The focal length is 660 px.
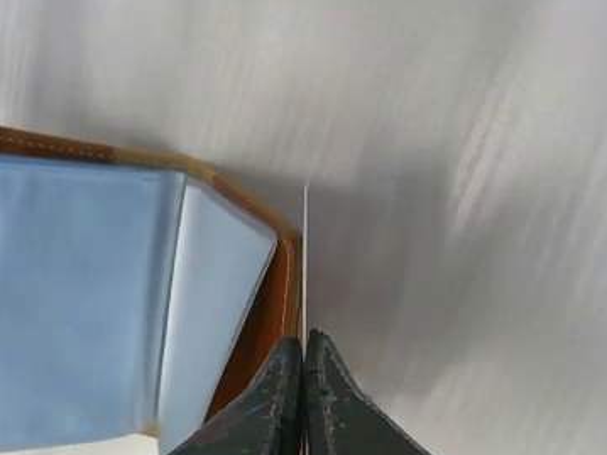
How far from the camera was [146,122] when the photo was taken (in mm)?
230

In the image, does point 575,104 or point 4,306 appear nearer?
point 575,104

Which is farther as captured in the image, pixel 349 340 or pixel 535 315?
pixel 349 340

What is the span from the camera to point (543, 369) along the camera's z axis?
0.186 meters

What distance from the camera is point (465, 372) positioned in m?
0.195

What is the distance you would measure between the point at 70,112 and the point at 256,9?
0.082 metres

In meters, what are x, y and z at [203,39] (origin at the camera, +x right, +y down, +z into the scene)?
(-0.032, -0.060, 0.217)

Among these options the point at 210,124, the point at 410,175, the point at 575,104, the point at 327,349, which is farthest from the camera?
the point at 210,124

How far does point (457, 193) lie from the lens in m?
0.190

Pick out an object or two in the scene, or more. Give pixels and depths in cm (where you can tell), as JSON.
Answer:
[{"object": "thin white credit card", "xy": [305, 254]}, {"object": "holder", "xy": [61, 298], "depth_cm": 20.3}]

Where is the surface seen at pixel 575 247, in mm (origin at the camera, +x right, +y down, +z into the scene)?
(74, 6, 178)

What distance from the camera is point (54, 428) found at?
0.685 feet

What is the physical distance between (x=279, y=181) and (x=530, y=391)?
9.9 cm

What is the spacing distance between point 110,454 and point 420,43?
190 millimetres

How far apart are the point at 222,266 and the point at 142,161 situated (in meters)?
0.058

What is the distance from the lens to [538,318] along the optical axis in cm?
18.5

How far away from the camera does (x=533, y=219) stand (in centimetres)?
18.2

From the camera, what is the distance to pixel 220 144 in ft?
0.720
